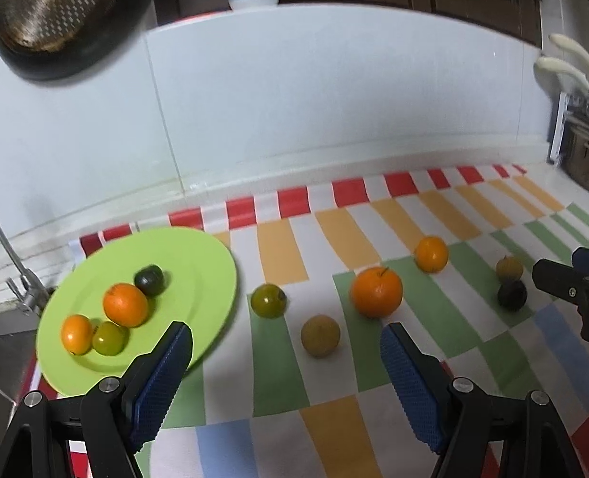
How distant is the yellow fruit at x=509, y=266 from pixel x=488, y=359?
A) 65 mm B) 44 mm C) 95 mm D) 139 mm
Answer: C)
So how far away from us is the yellow fruit at x=509, y=266 in this picture?
A) 123 mm B) 215 mm C) 657 mm D) 376 mm
Answer: B)
does the camera sit more than 80 mm from the tan fruit at x=320, y=334
A) Yes B) No
Answer: A)
Pixel x=146, y=346 and pixel x=65, y=274: which one is nearer to the camera?
A) pixel x=65, y=274 B) pixel x=146, y=346
Answer: B)
Which is closer to where the photo was taken from, the green plate at x=203, y=268 or the dark fruit at x=512, y=293?
A) the green plate B) the dark fruit
Answer: B)
At what distance from the camera does the green fruit at x=268, y=301 appear?
A) 598 mm B) 216 mm C) 360 mm
Answer: B)
